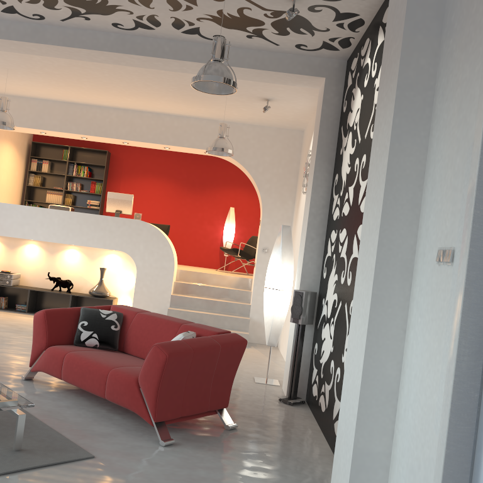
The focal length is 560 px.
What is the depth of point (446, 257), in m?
2.473
